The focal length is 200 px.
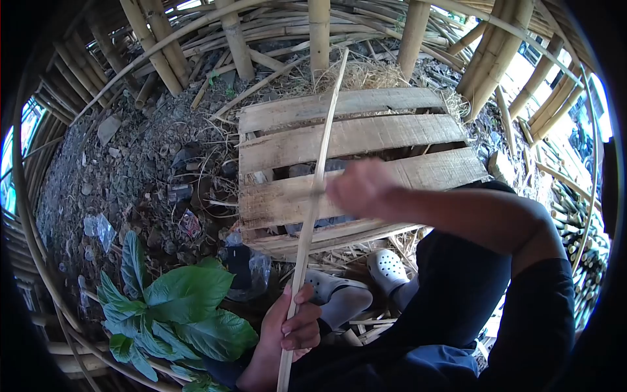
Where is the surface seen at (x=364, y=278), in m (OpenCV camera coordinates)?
(0.184, 0.308, 0.612)

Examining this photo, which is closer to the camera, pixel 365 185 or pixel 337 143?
pixel 365 185

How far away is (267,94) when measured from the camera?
39.63 inches

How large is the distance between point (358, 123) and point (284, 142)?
18.0cm

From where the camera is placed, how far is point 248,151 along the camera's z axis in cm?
43.3

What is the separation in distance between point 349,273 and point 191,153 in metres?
0.874

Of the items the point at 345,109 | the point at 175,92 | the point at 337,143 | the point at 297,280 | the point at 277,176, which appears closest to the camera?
the point at 297,280

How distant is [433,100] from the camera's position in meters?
0.471

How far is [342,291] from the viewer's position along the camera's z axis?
1.760 feet

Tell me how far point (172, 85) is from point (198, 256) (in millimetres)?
1068

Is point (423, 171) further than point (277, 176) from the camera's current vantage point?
No

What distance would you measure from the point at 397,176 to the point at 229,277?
42.4cm

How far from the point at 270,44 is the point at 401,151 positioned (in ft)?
4.253

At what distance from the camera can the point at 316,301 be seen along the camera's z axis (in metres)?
0.572

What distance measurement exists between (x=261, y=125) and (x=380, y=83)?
62.8cm

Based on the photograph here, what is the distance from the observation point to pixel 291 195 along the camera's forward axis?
37.7 centimetres

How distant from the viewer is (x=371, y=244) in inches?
26.63

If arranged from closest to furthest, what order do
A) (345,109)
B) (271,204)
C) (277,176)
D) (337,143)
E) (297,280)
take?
(297,280) < (271,204) < (337,143) < (345,109) < (277,176)

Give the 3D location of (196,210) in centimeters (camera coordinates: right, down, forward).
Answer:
(-46.1, 9.4, 72.2)

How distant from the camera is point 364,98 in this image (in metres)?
0.483

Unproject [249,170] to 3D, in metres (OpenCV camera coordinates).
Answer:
(-0.127, -0.037, 0.409)

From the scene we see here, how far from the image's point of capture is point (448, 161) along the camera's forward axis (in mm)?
389
